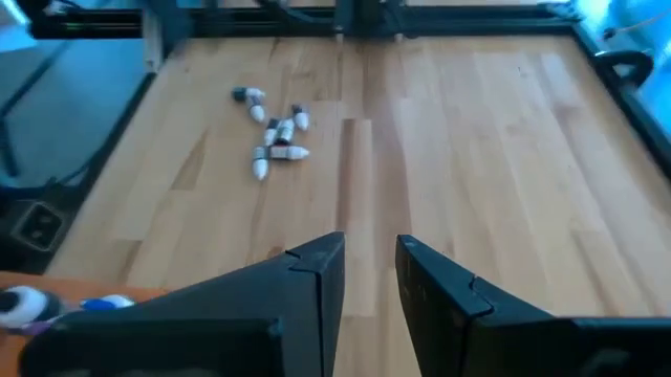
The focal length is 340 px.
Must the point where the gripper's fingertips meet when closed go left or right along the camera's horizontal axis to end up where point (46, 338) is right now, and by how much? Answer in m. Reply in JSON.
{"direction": "left", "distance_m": 0.042}

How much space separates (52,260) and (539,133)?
0.618m

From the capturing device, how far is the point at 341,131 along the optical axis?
47.9 cm

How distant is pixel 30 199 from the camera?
1.190 feet

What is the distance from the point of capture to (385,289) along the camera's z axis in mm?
345

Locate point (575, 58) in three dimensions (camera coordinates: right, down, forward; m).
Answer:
(0.389, -0.218, 0.564)

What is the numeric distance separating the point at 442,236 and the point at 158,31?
0.567 meters

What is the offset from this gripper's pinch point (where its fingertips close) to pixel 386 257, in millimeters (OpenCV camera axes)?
(37, 55, 257)

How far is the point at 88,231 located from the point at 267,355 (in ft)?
1.502

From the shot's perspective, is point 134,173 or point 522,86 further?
point 522,86

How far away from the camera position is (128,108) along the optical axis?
1.702 ft

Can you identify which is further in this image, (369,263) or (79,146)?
(79,146)

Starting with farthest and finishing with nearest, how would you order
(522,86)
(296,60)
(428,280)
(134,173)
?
(296,60)
(522,86)
(134,173)
(428,280)

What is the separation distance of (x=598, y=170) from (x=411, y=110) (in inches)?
9.88

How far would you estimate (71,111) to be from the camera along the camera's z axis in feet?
1.694

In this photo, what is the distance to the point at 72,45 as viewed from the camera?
62.7 cm

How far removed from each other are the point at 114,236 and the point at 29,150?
0.220 metres

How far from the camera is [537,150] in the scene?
44.9 centimetres

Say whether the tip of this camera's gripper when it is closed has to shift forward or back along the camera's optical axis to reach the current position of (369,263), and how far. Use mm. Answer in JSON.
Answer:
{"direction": "forward", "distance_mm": 253}

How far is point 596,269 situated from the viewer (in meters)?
0.351

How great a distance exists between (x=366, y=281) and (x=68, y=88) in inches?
22.66

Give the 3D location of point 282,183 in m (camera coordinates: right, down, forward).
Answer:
(-0.075, -0.005, 0.427)

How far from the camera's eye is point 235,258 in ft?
1.211

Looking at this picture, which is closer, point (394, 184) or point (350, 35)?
point (394, 184)

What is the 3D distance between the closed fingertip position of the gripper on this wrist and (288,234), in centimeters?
28.7

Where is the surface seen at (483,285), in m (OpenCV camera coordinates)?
(0.030, 0.020, 0.071)

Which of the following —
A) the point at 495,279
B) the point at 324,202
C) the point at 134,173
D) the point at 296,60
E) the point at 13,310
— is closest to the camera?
the point at 13,310
